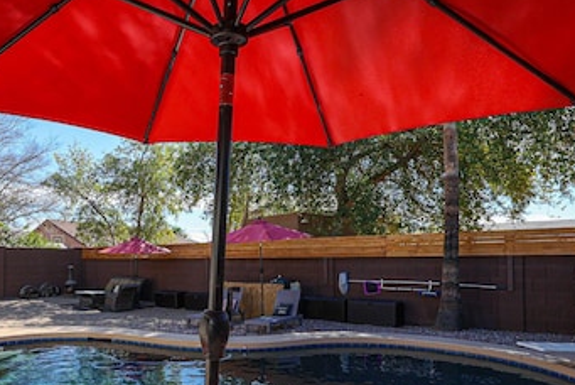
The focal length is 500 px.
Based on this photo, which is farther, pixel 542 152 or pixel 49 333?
pixel 542 152

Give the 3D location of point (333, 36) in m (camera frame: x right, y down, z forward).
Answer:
(0.19, -0.74, 2.61)

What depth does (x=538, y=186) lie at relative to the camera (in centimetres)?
1346

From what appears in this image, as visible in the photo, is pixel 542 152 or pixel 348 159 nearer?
pixel 542 152

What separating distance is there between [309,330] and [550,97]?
786cm

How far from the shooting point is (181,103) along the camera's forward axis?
290 cm

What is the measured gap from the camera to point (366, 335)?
8753 mm

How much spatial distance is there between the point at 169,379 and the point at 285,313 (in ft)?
15.0

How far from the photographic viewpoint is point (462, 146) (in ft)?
38.9

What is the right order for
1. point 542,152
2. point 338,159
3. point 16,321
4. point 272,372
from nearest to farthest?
point 272,372
point 16,321
point 542,152
point 338,159

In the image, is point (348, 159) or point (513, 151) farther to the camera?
point (348, 159)

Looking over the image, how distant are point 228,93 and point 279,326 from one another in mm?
8614

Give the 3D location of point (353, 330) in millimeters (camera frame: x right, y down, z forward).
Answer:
(1224, 2679, 9783)

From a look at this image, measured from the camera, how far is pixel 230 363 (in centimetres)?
718

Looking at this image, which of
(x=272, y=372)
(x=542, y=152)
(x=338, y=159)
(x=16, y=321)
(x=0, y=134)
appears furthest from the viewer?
(x=0, y=134)

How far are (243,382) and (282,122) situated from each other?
4.30 m

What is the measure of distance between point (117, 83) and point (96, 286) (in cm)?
1514

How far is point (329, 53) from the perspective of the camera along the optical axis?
8.88ft

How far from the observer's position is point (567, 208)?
13.4m

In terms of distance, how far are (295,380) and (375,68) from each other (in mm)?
4915

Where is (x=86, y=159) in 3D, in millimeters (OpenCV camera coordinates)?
(-9765, -1638, 23236)

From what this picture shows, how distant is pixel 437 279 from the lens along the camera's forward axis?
10577mm

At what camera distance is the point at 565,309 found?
31.3 feet
